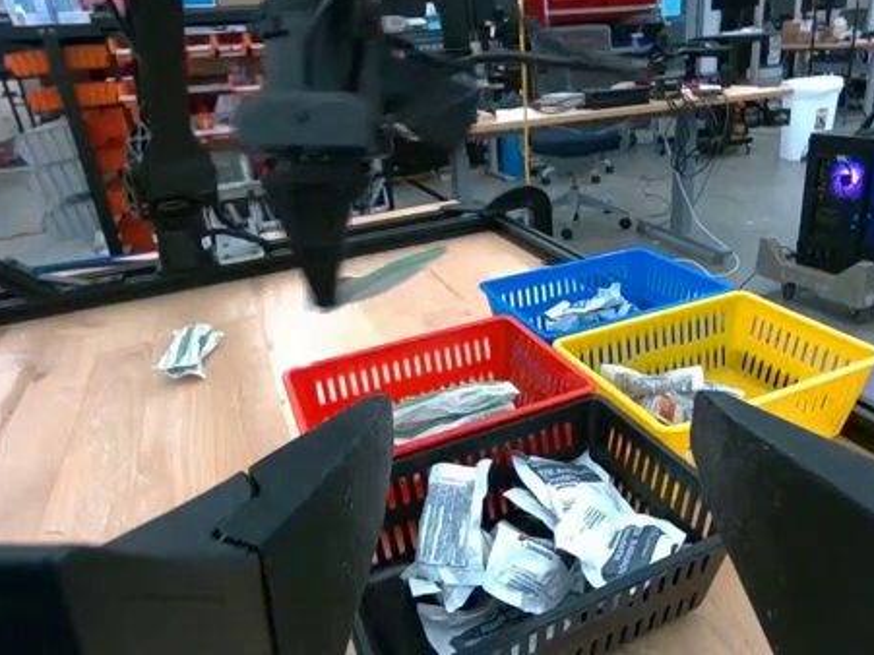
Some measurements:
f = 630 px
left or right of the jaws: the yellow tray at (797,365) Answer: Right
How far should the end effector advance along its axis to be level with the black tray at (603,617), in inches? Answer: About 3.4 in
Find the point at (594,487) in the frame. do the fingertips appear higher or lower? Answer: Higher
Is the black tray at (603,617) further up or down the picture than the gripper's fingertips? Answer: Down
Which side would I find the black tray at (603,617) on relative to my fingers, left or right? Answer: Right
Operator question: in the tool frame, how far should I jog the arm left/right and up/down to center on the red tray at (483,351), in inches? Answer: Left 0.3 in, then down 4.6 in
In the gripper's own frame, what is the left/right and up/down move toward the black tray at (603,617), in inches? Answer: Right 1.4 in, then down 5.3 in
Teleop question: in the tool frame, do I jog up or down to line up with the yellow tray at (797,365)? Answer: Down
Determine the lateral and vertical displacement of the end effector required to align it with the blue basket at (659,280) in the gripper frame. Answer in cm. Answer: Right 13.3 cm, then down 9.7 cm
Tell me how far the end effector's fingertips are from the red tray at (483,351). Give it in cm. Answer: About 31.3 cm
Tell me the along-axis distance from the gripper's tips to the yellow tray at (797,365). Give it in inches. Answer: About 10.1 in
